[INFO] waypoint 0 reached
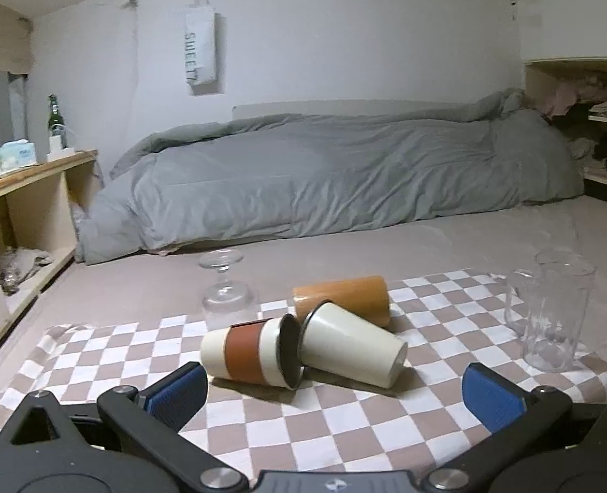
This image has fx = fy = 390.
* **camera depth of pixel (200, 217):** 1.092 m
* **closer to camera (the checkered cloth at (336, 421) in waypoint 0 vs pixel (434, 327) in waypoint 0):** the checkered cloth at (336, 421) in waypoint 0
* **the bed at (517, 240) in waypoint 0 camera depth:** 0.982 m
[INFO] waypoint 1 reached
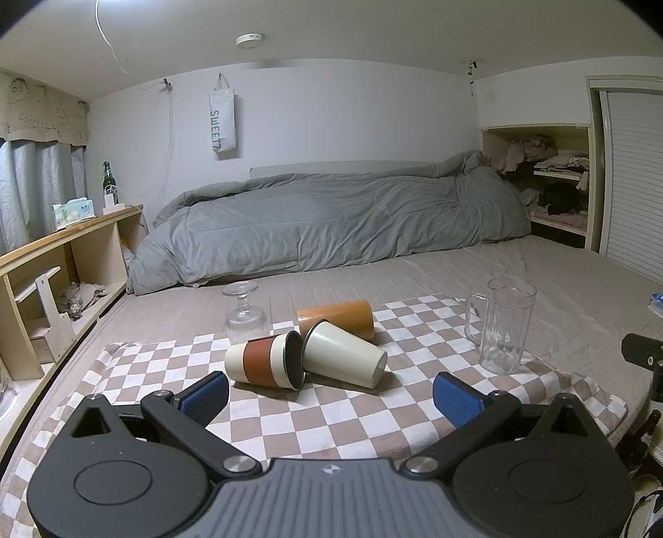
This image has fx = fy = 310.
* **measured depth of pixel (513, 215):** 1.342 m
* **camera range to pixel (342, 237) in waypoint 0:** 1.137 m
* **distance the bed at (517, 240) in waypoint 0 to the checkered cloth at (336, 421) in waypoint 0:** 0.872 m
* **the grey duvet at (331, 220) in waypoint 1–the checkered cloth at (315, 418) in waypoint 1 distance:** 0.958 m
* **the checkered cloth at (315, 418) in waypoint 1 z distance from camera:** 0.376 m
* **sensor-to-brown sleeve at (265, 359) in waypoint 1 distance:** 0.401 m
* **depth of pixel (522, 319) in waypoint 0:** 0.486 m
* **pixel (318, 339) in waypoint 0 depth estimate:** 0.405 m
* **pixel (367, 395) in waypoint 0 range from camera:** 0.390 m
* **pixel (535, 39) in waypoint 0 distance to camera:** 1.427 m
